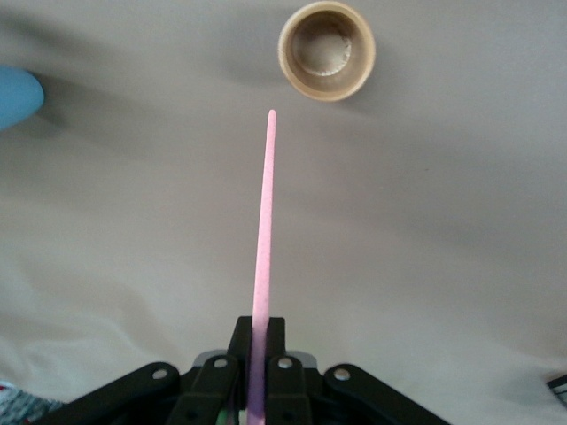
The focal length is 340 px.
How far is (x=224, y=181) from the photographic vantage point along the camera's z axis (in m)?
0.497

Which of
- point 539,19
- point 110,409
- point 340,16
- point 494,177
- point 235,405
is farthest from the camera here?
point 494,177

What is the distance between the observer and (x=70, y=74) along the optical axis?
17.27 inches

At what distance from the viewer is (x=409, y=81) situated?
41.7 cm

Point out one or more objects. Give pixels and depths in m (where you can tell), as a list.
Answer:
- brown cup (326, 50): 0.403 m
- chopstick (264, 230)

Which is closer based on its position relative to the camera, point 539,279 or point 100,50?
point 100,50

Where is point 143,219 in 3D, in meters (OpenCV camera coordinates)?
(-0.222, 0.008, 0.537)

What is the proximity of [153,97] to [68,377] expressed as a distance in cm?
66.6

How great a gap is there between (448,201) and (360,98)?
198 millimetres

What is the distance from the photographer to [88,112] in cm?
46.1

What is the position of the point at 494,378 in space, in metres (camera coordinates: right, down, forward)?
(0.405, 0.319, 0.658)

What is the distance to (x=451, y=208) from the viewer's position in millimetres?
493

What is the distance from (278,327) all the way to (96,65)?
0.440 metres

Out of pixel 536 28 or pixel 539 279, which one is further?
pixel 539 279

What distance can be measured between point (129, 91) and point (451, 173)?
0.444 metres

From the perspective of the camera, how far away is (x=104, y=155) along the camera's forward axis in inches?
19.24

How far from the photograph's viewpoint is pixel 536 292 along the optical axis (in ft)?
1.819

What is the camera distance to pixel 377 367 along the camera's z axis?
66.5cm
